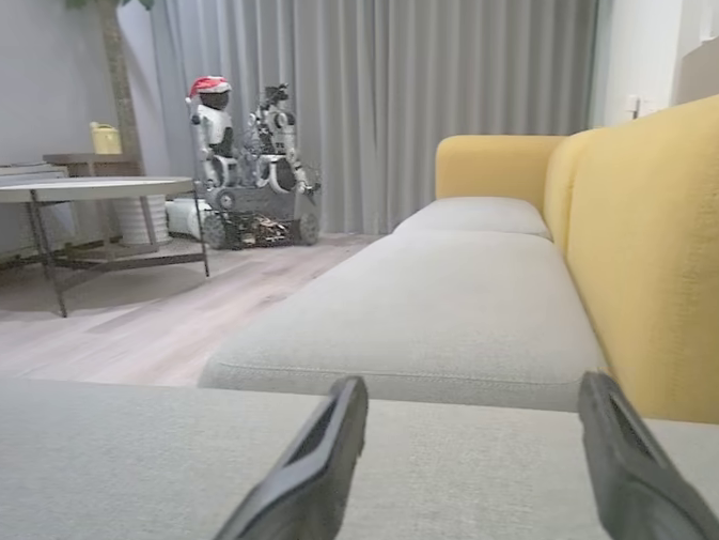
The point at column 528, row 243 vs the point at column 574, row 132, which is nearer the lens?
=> The point at column 528, row 243.
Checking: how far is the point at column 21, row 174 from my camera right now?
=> 2.68 m.
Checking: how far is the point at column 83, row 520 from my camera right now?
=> 0.34 m.
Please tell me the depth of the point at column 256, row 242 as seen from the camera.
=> 3.49 m.
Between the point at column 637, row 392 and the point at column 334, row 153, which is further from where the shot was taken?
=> The point at column 334, row 153.
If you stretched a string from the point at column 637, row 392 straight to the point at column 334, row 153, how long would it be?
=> 3.51 m.
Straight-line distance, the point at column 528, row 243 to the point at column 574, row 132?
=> 2.42 m.
